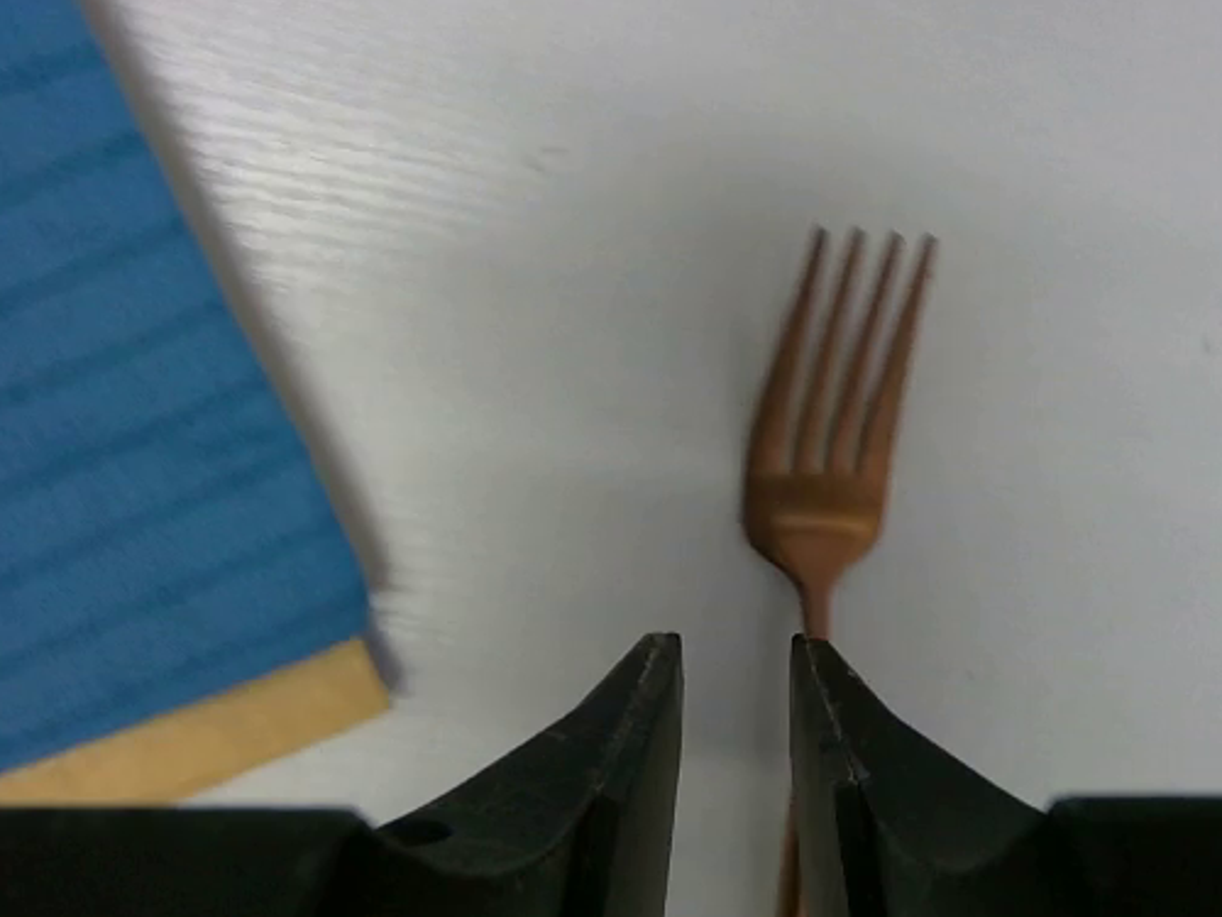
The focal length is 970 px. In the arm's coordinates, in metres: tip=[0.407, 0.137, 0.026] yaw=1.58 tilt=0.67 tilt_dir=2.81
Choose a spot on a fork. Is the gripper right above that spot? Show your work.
Fork: pixel (819, 463)
Where the gripper would land: (700, 606)
Error right in the image ≈ 0.021 m
Error up in the image ≈ 0.026 m
Image right, in the arm's axes = (cos(yaw), sin(yaw)) = (cos(1.58), sin(1.58)) = (-0.009, 1.000)
Image up, in the arm's axes = (-sin(yaw), cos(yaw)) = (-1.000, -0.009)
Move = error right × image right + error up × image up = 0.021 × (-0.009, 1.000) + 0.026 × (-1.000, -0.009) = (-0.026, 0.021) m
New position = tip + move = (0.407, 0.137) + (-0.026, 0.021) = (0.381, 0.158) m
Length of the move = √((-0.026)² + 0.021²) = 0.033 m
Lined up (within 0.02 m)? 0.033 ≥ 0.02, so no
